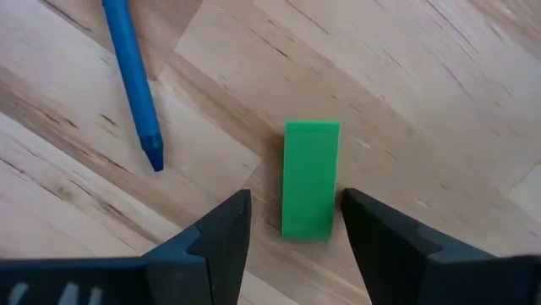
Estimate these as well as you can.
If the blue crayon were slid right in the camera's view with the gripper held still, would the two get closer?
yes

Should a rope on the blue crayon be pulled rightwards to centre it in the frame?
yes

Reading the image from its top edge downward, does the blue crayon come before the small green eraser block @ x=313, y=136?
yes

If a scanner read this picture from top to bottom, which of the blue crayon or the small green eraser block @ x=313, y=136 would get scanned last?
the small green eraser block

